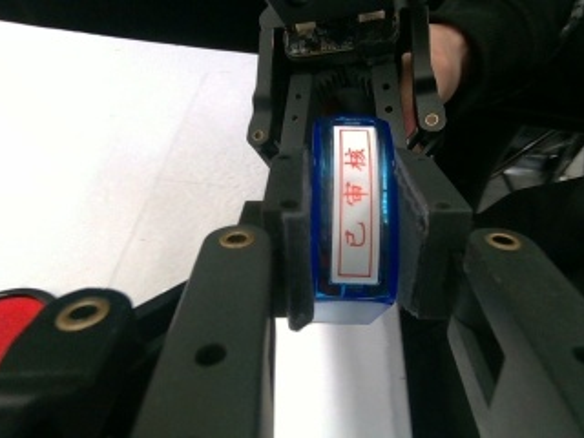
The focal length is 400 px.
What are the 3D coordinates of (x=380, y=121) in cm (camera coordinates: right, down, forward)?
(3.0, -3.3, 13.0)

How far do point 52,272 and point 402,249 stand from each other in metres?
0.262

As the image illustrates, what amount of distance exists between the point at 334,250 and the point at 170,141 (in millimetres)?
310

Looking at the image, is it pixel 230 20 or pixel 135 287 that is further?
pixel 230 20

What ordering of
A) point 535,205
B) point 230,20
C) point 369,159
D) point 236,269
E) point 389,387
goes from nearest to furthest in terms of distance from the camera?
point 236,269 < point 369,159 < point 389,387 < point 535,205 < point 230,20

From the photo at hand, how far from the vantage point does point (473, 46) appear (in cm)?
23.5

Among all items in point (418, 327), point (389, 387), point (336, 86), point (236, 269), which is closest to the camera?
point (236, 269)

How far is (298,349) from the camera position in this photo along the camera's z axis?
9.92 inches

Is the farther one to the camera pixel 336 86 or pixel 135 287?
pixel 135 287

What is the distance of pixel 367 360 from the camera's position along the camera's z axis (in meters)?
0.249

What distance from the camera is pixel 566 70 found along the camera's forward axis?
298mm

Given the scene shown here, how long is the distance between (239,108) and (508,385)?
1.317ft

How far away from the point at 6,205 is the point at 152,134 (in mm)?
131

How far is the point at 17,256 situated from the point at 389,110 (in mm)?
275

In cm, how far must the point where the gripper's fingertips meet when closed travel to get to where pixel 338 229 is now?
0.8

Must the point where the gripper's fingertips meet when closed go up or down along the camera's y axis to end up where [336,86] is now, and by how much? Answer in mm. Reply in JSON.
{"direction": "up", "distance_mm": 54}

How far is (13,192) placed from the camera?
0.328 meters

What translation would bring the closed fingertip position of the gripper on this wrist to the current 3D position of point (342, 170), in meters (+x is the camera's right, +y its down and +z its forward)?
(0.002, -0.010, 0.012)

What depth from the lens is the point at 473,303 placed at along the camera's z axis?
0.081 meters

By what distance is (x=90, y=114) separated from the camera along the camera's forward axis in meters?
0.403

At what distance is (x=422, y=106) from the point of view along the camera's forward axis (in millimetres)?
146

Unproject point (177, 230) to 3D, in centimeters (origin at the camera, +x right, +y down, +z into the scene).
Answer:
(-8.7, 0.9, 31.1)

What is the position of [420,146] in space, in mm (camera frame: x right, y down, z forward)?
(49, -28, 148)

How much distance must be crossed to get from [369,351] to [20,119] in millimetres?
379

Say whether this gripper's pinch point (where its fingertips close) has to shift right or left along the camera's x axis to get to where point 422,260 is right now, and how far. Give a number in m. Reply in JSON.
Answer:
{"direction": "right", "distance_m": 0.018}

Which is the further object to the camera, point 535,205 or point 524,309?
point 535,205

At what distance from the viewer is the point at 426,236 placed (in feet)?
0.293
